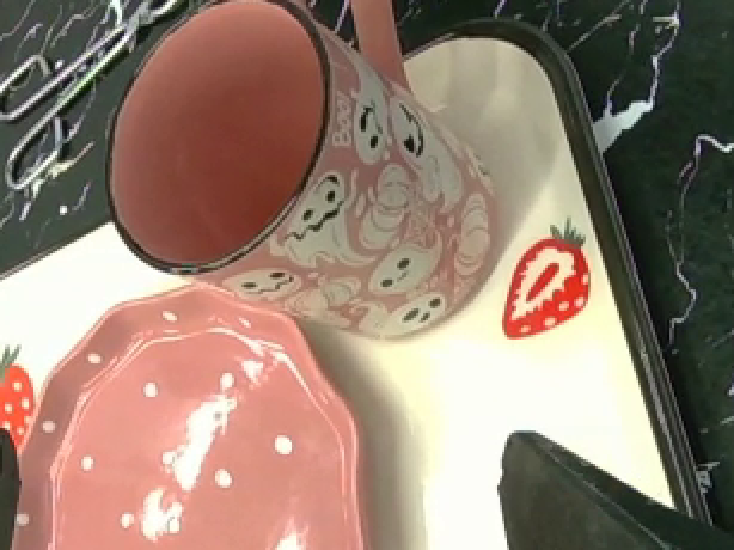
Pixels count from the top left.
For this image, is the camera closer to the spot at [302, 235] or not, when compared with the spot at [352, 524]? (yes/no)
yes

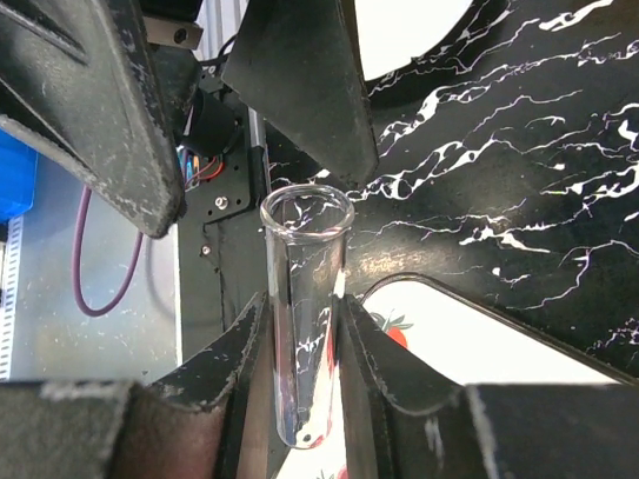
For this image, is the camera closer to the spot at [413, 219] or not, when compared with the spot at [160, 101]? (yes/no)
no

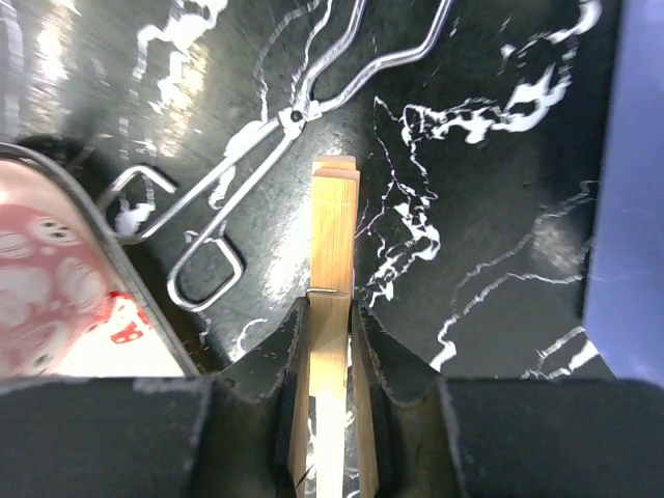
For this image, is the camera closer to the spot at [548, 130] or not, when compared with the spot at [209, 213]? (yes/no)
yes

